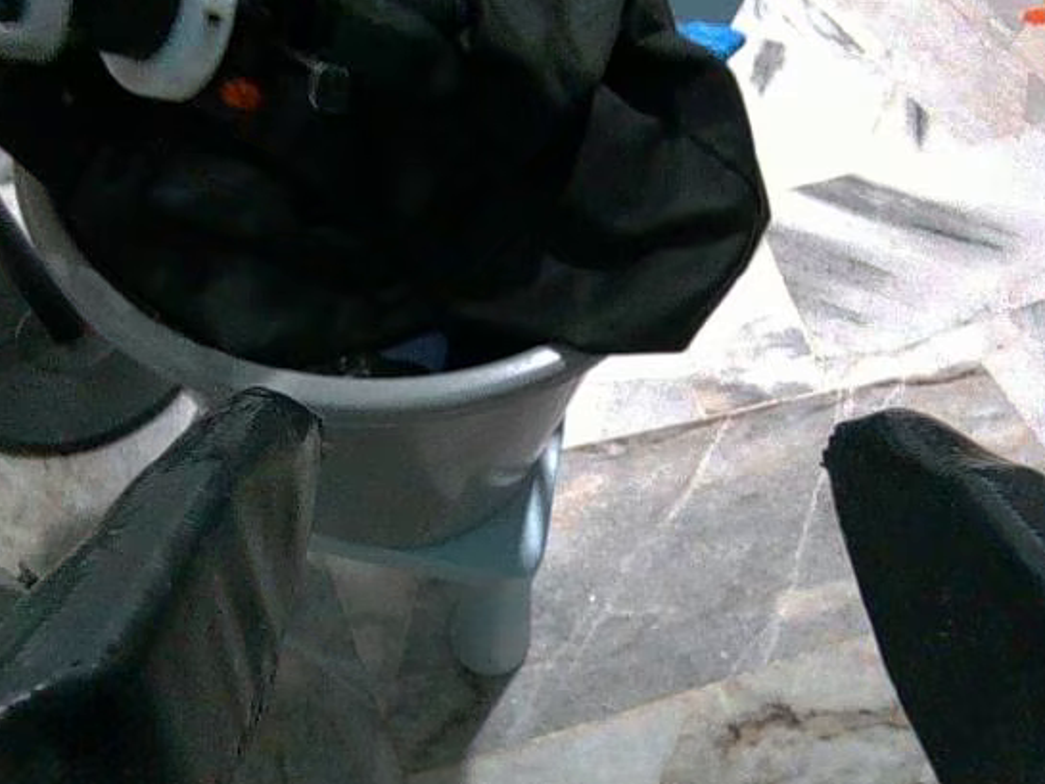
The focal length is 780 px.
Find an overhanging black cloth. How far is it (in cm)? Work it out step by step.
Position in the image: (639, 183)
Edge pixels: (34, 173), (750, 143)
Span in the image = √((750 − 34)² + (173 − 143)²) = 717 px
True span ≈ 29.2 cm
Depth = focal length × true span ÷ span in the image = 780 × 29.2 ÷ 717 = 31.8 cm
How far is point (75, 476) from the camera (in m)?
0.833
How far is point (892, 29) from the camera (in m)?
1.348
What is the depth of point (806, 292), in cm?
106.1
